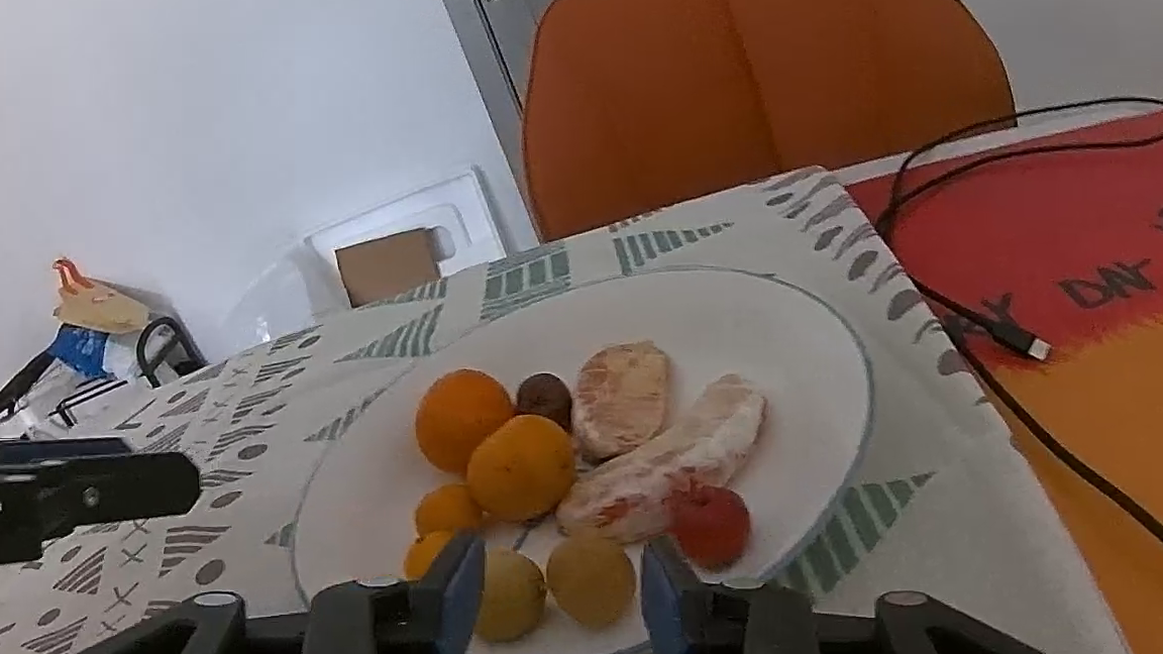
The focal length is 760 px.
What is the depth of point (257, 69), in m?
1.576
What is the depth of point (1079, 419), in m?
0.220
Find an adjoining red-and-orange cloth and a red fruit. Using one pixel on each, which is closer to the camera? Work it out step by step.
Adjoining red-and-orange cloth: at (1143, 329), depth ≈ 24.0 cm
Red fruit: at (708, 521), depth ≈ 21.6 cm
Compare the depths: 21.6 < 24.0
Closer to the camera: red fruit
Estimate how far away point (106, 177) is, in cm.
169.6
